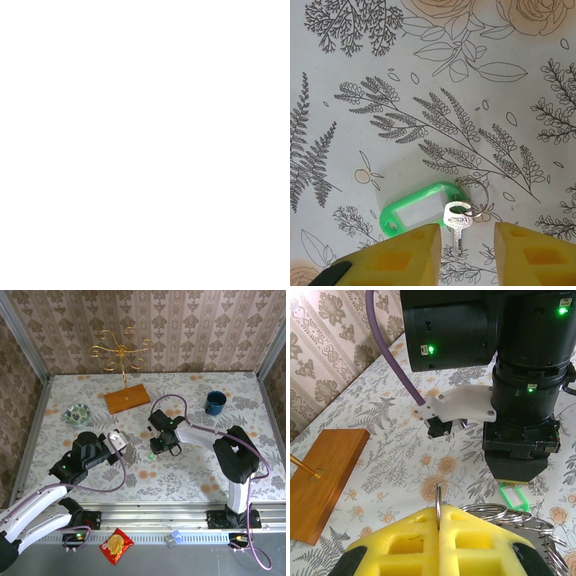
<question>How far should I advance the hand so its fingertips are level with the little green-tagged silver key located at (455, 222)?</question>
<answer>0.8 inches</answer>
